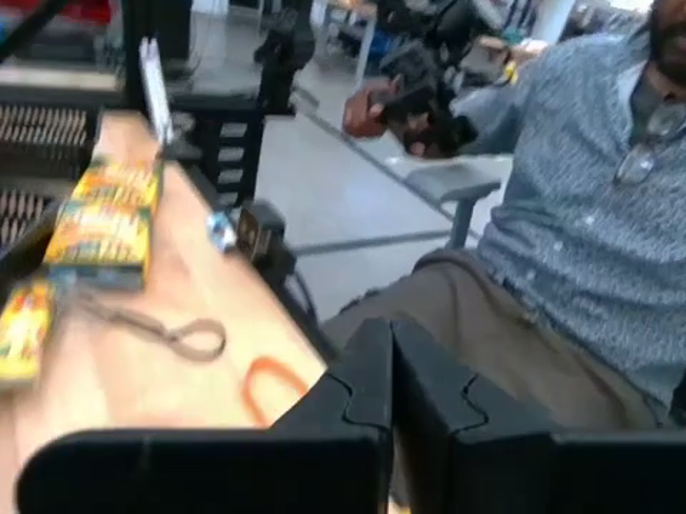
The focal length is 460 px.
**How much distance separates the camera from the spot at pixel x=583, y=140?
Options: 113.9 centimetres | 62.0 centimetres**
62.0 centimetres

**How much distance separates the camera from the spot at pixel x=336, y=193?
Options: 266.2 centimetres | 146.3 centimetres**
266.2 centimetres

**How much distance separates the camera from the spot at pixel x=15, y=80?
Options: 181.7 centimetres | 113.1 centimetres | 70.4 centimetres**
70.4 centimetres

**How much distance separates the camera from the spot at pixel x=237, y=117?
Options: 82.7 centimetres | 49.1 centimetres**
82.7 centimetres

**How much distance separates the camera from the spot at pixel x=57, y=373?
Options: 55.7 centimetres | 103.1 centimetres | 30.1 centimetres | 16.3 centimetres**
30.1 centimetres

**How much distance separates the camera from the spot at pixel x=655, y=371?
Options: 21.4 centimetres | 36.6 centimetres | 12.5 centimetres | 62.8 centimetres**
62.8 centimetres

